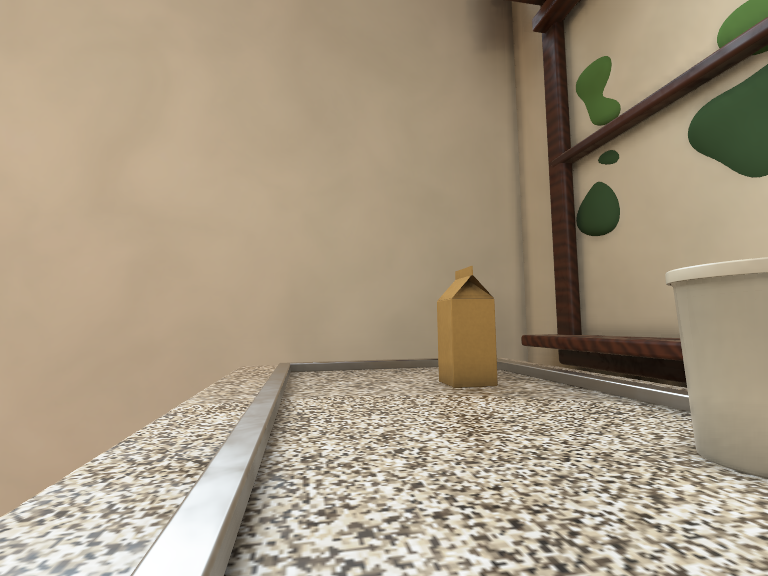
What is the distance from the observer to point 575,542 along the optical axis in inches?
6.79

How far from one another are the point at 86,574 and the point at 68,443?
3.753 ft

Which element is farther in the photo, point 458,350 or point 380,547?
point 458,350

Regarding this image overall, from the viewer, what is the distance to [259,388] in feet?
2.00

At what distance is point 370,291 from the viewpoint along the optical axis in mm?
1207

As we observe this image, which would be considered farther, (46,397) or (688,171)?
(46,397)

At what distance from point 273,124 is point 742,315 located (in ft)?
3.96

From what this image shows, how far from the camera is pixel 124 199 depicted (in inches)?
43.33

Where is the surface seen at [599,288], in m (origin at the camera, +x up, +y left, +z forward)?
(-0.001, -0.520, 0.972)

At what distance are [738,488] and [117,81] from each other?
147.4cm

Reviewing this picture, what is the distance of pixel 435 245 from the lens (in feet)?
4.13

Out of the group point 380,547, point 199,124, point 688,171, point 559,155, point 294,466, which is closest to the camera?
point 380,547

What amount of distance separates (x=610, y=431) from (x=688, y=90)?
0.72 meters

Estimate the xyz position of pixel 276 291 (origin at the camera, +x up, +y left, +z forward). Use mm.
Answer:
(-10, 308, 1155)

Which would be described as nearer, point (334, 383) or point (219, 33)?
point (334, 383)

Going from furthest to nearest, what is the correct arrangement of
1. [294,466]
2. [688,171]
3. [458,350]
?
[688,171], [458,350], [294,466]

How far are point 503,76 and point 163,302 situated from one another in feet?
4.21

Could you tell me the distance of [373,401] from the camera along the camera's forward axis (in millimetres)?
494

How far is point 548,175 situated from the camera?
1178 millimetres

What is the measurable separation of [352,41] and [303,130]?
0.34 metres

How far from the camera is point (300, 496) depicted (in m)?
0.22

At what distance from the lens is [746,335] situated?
243 millimetres

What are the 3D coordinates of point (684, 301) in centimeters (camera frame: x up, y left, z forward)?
(-0.9, -21.0, 28.1)
